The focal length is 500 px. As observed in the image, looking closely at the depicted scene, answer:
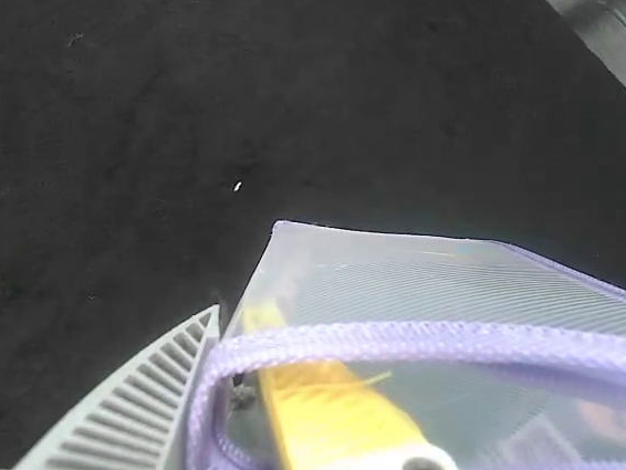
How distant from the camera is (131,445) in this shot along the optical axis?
3.22 inches

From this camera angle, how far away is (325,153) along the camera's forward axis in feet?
0.984

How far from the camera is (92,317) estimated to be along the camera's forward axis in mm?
260

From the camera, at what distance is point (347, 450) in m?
0.081

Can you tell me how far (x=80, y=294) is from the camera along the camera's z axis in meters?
0.261

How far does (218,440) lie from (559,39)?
350mm

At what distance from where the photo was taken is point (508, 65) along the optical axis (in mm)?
334

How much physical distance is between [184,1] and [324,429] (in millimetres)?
279

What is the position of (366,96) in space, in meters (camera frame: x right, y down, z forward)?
(0.033, -0.084, 0.310)

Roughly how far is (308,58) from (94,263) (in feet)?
0.566

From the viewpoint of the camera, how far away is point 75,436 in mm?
80

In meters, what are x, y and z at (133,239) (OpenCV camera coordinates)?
(-0.098, 0.002, 0.270)

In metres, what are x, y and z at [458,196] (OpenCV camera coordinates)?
(0.089, -0.024, 0.315)

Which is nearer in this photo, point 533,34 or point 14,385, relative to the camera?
point 14,385

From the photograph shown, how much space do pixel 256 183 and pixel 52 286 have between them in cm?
12.3

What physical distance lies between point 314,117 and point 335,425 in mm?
237

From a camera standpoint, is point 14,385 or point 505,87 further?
point 505,87

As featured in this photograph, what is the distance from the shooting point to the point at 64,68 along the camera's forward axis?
274 millimetres

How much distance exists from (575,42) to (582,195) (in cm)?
10.4

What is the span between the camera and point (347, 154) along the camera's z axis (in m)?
0.303
